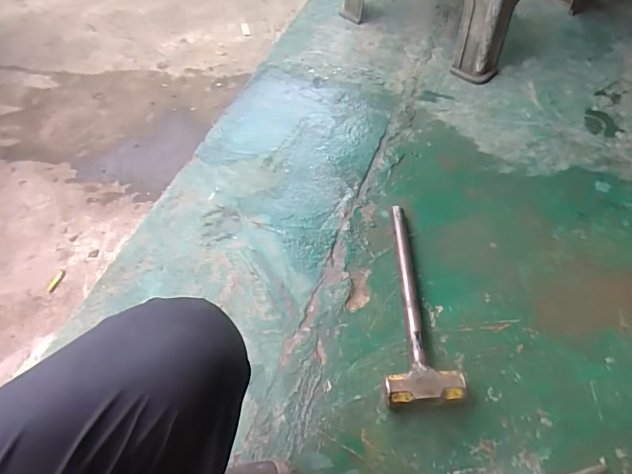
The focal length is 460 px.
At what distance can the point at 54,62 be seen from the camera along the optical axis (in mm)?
1297

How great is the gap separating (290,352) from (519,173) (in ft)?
1.87

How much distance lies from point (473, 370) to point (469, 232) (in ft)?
0.85

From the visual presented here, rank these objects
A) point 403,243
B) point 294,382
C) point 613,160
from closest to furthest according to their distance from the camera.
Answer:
1. point 294,382
2. point 403,243
3. point 613,160

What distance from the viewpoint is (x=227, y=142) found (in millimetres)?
981

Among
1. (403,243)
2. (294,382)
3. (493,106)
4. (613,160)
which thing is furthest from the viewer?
(493,106)

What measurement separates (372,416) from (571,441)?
27.6cm

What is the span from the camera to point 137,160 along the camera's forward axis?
3.642ft

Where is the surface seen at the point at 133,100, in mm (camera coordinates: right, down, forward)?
(-468, -350, 1194)

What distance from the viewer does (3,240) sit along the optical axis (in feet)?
3.31

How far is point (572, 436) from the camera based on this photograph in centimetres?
63.9

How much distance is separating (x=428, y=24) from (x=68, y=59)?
0.99 m

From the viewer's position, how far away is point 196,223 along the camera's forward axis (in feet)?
2.86

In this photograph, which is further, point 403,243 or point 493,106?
point 493,106

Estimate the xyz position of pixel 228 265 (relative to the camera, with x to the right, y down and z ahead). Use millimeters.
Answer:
(-155, 51, 816)

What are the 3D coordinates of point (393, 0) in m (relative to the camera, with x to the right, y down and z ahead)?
(0.206, -0.631, 1.238)

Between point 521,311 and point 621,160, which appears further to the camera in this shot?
point 621,160

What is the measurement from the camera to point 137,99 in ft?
3.93

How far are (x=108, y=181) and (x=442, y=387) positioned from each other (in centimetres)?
86.3

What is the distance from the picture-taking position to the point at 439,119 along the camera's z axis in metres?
1.01

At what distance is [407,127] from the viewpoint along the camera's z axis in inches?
39.01

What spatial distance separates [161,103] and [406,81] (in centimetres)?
61.2

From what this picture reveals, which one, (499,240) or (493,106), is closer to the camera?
(499,240)
